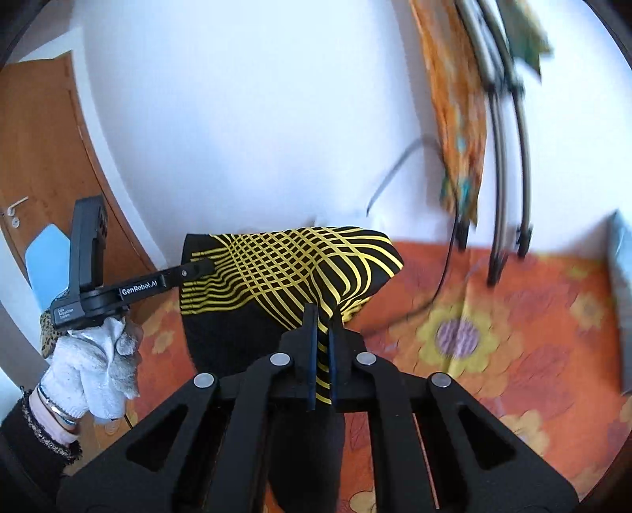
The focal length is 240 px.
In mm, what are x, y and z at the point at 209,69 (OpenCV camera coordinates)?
(-240, -397, 389)

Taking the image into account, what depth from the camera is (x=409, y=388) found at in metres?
0.067

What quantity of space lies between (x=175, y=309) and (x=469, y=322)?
539 millimetres

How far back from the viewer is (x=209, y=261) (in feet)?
0.717

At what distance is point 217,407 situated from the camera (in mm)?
60

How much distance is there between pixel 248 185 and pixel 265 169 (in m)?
0.088

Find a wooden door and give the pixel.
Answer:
(43, 166)

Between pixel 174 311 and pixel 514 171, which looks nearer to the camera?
pixel 514 171

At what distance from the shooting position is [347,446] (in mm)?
169

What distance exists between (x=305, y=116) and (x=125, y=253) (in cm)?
161.9

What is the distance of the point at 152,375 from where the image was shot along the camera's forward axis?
1.013 feet

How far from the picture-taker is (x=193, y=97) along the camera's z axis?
0.465 m

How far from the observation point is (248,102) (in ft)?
1.347

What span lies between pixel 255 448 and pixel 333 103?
1.335 feet

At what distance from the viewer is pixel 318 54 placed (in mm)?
289

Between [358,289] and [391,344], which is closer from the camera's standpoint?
[358,289]

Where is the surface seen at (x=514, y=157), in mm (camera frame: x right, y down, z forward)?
(267, -125, 234)

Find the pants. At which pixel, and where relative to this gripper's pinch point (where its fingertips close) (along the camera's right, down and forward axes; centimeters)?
(284, 268), offset (-2.5, -2.2, 4.6)

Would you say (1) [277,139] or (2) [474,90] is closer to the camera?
(2) [474,90]
